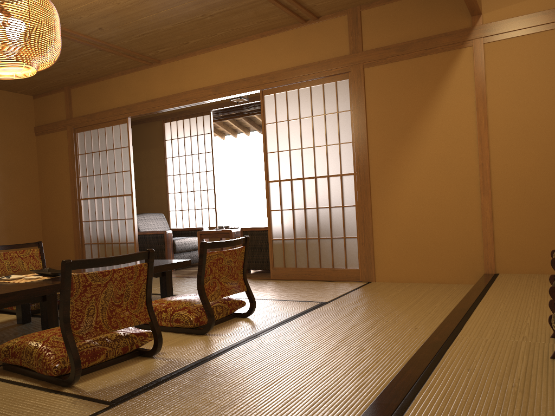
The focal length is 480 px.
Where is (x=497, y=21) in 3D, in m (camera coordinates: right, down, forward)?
(1.73, -1.54, 3.77)

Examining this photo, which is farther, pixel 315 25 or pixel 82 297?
pixel 315 25

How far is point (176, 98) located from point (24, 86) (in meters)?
2.33

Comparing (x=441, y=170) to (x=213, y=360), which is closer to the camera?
(x=213, y=360)

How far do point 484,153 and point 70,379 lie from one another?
335 centimetres

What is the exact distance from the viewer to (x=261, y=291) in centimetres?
423

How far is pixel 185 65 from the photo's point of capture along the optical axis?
17.6 feet

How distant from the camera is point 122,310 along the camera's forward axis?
88.9 inches

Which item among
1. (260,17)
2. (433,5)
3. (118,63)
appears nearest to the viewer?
(433,5)

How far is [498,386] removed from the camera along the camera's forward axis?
61.0 inches

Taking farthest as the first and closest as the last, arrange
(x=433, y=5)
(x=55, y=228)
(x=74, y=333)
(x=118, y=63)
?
(x=55, y=228), (x=118, y=63), (x=433, y=5), (x=74, y=333)

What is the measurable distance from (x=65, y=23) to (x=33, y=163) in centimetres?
297

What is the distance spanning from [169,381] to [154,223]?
4933 mm

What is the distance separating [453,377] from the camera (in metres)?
1.65

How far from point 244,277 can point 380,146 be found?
1.90 m

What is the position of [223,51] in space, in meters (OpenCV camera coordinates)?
(-0.57, -1.76, 5.09)

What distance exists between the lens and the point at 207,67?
520 cm

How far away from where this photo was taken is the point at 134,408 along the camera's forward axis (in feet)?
5.83

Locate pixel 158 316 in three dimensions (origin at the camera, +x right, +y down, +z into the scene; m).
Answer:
(-0.72, 0.60, 2.93)

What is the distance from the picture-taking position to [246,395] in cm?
184

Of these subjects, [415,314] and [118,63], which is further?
[118,63]

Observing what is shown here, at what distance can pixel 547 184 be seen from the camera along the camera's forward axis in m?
3.66

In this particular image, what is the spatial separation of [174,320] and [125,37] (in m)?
3.18
